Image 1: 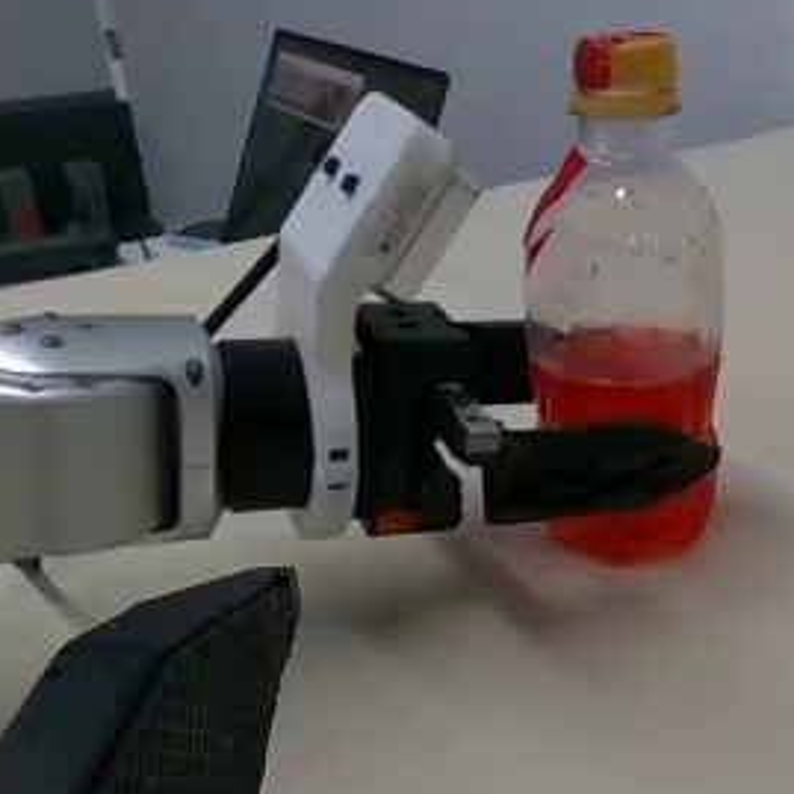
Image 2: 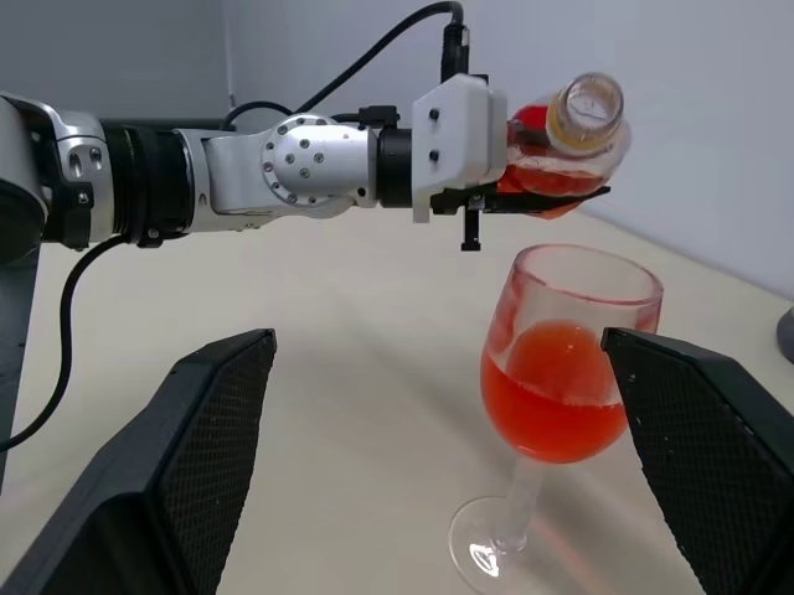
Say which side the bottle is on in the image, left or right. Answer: Right
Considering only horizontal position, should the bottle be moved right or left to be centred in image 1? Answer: Left
